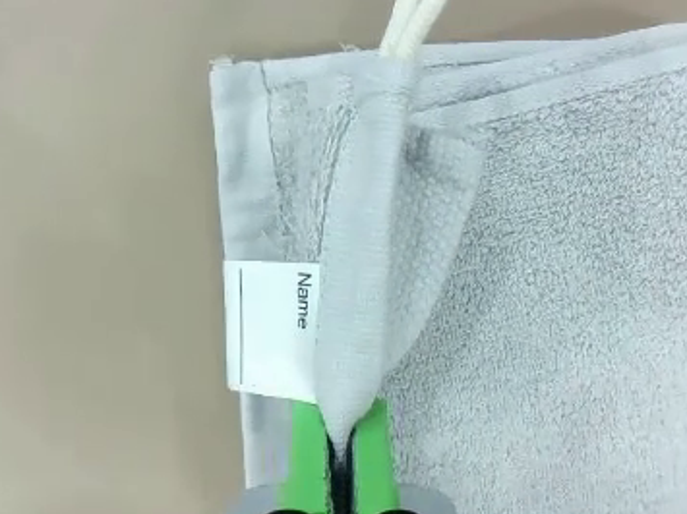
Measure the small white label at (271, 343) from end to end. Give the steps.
True size ≈ 2.7 cm
Edges: (271, 263), (271, 395)
Size in pixels = 395 − 263 = 132 px
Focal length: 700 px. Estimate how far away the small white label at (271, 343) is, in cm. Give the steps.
Distance from the camera = focal length × true size / size in pixels = 700 × 2.7 / 132 = 14.3 cm
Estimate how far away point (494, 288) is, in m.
0.179
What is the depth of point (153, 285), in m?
0.226
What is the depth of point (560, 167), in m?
0.172
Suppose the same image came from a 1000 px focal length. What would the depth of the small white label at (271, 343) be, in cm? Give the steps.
Distance from the camera = focal length × true size / size in pixels = 1000 × 2.7 / 132 = 20.5 cm
